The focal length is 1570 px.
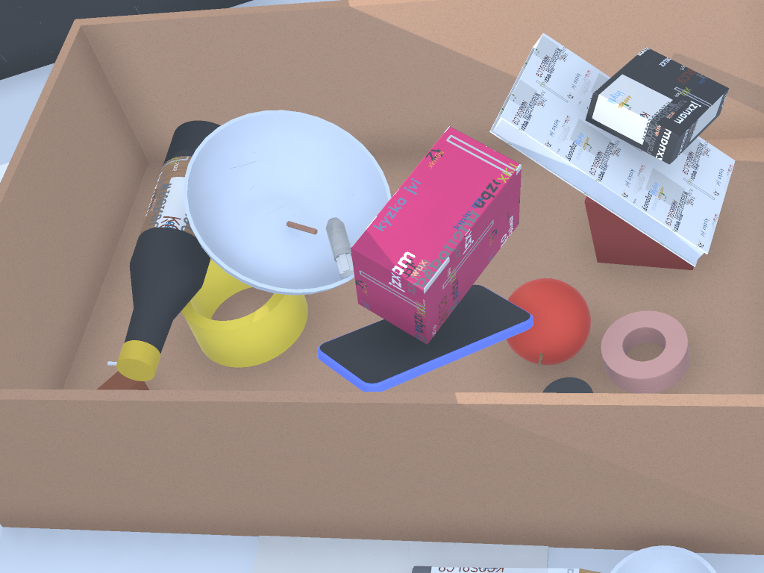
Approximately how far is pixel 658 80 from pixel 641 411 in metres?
0.307

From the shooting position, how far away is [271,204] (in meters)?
1.248

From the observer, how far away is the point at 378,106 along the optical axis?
4.415 ft

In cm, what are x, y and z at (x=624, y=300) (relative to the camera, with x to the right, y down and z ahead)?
(18.8, 1.1, 121.6)

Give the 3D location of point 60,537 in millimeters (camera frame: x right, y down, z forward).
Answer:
(-246, 192, 1202)

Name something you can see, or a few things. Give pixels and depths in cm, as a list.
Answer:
- plug (340,246): 118.3 cm

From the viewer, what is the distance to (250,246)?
4.023 ft

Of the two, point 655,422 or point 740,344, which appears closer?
point 655,422

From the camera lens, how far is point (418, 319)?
1083 millimetres

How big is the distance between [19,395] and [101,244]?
313 mm

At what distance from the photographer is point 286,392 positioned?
1018 mm

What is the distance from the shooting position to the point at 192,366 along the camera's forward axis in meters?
1.280

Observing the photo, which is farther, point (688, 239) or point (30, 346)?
point (30, 346)

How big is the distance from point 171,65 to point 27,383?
30.5cm

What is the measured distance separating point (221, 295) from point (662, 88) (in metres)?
0.408

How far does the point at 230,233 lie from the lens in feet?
4.023

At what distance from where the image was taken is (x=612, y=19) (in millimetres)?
1224

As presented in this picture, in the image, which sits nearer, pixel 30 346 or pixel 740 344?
pixel 740 344
